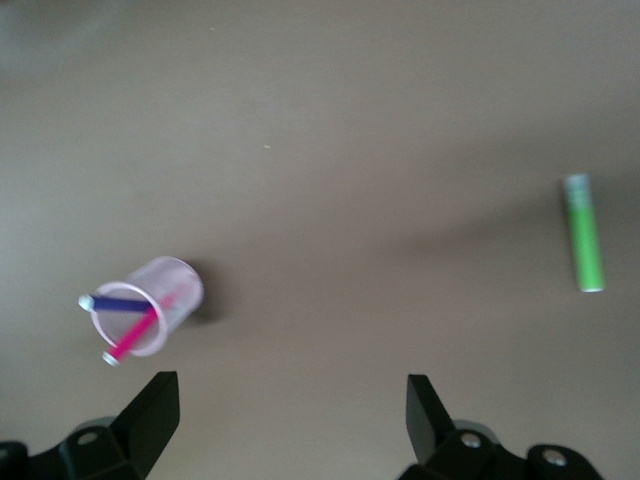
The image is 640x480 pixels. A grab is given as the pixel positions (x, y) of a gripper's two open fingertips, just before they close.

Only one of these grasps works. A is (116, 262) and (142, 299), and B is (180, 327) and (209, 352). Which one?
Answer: A

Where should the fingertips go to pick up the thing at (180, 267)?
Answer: [[143, 266], [185, 331]]

